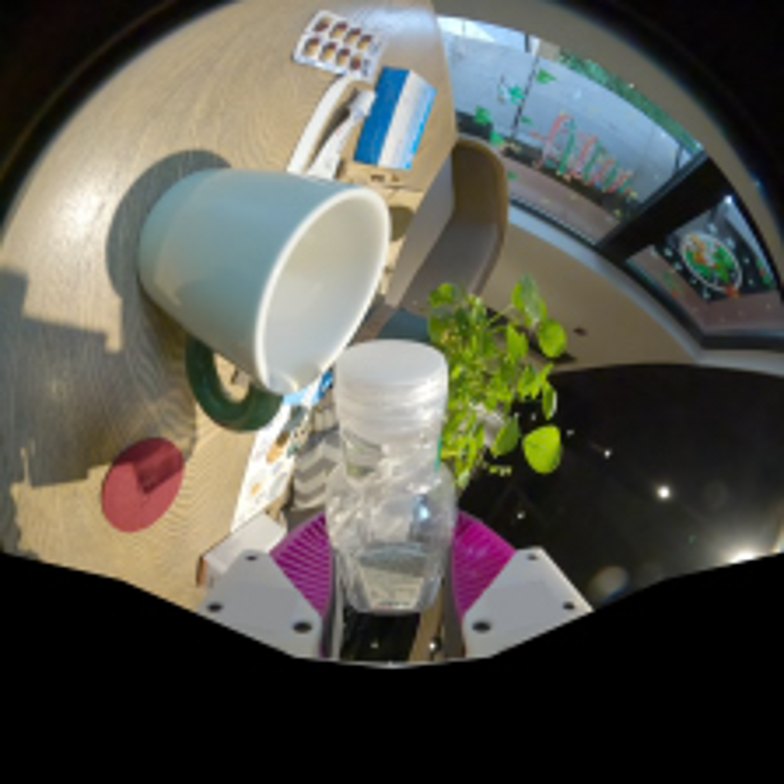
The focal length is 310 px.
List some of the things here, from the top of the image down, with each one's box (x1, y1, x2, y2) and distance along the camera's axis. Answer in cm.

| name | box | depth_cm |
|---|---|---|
| brown chair | [378, 136, 508, 336] | 124.4 |
| light blue mug | [136, 168, 388, 430] | 7.1 |

